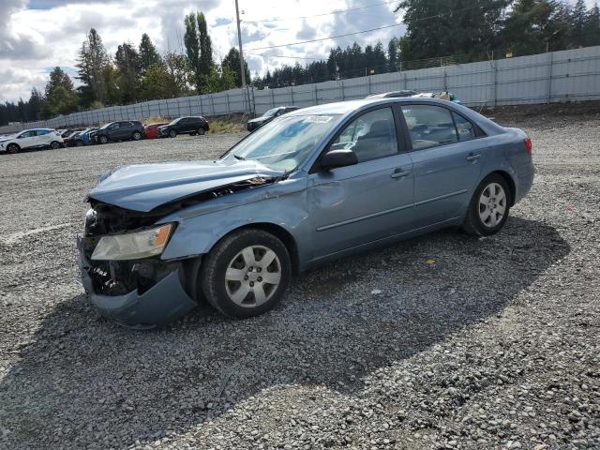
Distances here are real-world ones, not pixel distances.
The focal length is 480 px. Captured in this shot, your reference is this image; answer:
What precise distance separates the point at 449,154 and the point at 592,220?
2.25 metres

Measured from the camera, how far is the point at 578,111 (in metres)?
21.0

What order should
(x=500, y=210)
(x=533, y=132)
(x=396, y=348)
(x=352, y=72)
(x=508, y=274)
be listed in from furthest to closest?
(x=352, y=72)
(x=533, y=132)
(x=500, y=210)
(x=508, y=274)
(x=396, y=348)

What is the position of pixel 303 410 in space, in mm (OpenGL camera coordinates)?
(18, -1040, -2711)

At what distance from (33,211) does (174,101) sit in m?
47.6

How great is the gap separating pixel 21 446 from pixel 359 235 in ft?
9.38

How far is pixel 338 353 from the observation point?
128 inches

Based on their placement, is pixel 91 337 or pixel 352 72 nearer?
pixel 91 337

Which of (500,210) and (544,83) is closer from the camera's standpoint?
(500,210)

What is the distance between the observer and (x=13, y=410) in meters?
2.86

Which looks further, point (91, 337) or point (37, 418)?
point (91, 337)

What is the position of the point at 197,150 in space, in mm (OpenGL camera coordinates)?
(-4402, 3196, -20703)

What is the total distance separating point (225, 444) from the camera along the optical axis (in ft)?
8.11

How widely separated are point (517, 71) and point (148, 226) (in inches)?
1003

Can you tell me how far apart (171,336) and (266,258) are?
3.04 ft

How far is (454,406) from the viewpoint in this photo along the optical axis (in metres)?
2.66

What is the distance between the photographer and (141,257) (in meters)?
3.38

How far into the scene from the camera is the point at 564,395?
8.78 ft

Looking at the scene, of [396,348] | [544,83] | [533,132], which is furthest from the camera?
[544,83]

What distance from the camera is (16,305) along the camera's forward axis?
4406 mm

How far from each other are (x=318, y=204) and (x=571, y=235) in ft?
10.3

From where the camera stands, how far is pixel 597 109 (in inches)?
808

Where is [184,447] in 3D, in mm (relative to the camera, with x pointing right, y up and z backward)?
(-592, -1139, -2471)
